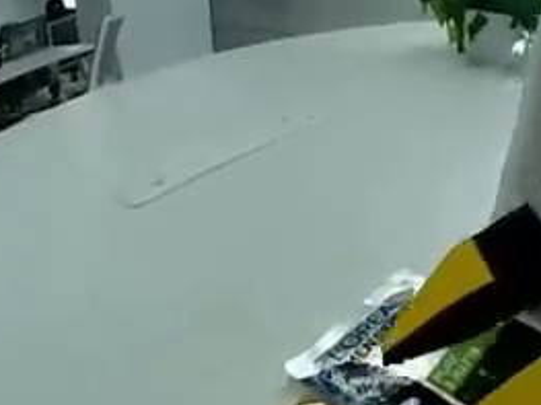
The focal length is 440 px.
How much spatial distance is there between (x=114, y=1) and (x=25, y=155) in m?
2.242

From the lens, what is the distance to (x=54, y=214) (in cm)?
42.6

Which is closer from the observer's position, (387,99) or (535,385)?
(535,385)

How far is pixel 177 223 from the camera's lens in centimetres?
37.5

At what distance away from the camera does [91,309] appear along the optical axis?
291 millimetres

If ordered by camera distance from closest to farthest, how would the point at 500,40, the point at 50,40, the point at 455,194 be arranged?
the point at 455,194, the point at 500,40, the point at 50,40

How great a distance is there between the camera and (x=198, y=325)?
26.7 cm

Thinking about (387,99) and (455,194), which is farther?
(387,99)

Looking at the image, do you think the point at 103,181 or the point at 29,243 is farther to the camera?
the point at 103,181

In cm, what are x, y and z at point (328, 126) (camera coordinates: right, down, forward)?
(7.0, -9.6, 54.2)

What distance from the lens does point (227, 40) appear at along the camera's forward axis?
11.690 feet

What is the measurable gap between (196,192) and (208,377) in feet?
0.733

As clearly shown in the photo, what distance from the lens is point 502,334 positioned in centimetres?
22.3

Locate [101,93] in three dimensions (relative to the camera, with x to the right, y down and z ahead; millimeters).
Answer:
(-366, -243, 878)

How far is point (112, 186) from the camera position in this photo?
462mm

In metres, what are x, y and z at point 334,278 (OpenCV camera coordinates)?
(0.043, 0.051, 0.291)

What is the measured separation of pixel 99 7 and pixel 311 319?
2890 millimetres

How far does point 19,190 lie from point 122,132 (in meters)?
0.177

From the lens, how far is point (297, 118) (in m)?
0.581

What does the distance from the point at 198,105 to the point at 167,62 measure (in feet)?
7.801

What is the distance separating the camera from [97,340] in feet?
0.867

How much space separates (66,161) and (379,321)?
1.588 ft

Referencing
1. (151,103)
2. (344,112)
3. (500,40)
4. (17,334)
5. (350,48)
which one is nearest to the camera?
(17,334)
